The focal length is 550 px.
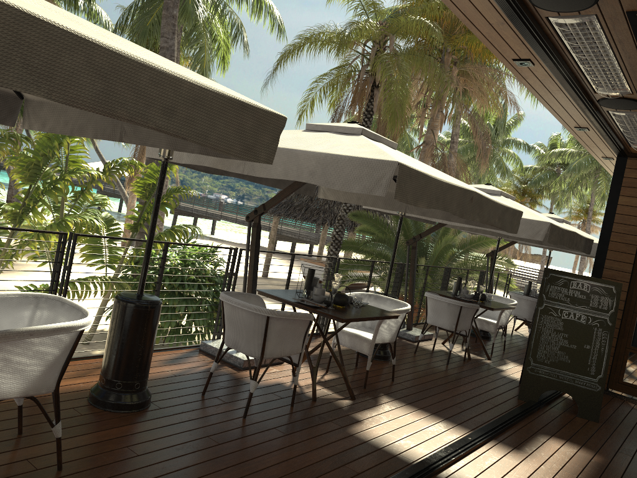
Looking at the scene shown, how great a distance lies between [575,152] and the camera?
44823 millimetres

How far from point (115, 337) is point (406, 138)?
42.7m

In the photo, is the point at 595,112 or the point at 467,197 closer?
the point at 467,197

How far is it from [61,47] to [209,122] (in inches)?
22.5

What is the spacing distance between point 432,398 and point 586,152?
45409 mm

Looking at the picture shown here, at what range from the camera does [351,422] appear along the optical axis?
13.6 feet

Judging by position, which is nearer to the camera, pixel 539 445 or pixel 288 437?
pixel 288 437

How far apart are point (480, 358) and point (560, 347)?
1772mm

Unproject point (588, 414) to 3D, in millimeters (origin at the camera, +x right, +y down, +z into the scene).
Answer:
(2685, 1849, 5492)

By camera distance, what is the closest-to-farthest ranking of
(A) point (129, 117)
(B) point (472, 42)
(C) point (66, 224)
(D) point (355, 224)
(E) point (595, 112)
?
1. (A) point (129, 117)
2. (E) point (595, 112)
3. (C) point (66, 224)
4. (B) point (472, 42)
5. (D) point (355, 224)

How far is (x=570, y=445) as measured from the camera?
462 cm

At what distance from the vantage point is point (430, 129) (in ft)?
58.4

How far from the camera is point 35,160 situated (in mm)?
8010

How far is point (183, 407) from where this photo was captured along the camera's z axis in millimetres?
3803

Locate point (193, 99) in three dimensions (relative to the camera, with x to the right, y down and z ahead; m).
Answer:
(-0.44, -0.45, 1.92)

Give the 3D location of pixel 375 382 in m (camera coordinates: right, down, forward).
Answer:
(0.55, 1.48, 5.31)

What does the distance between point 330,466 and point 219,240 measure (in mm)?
42456

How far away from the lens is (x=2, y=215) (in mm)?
8846

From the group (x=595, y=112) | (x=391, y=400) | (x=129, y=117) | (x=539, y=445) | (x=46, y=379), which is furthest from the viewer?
(x=595, y=112)

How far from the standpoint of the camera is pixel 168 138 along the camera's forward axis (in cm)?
277

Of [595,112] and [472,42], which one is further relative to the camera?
[472,42]

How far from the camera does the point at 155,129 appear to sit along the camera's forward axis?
1.82 meters

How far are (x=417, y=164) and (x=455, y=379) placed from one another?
3014mm
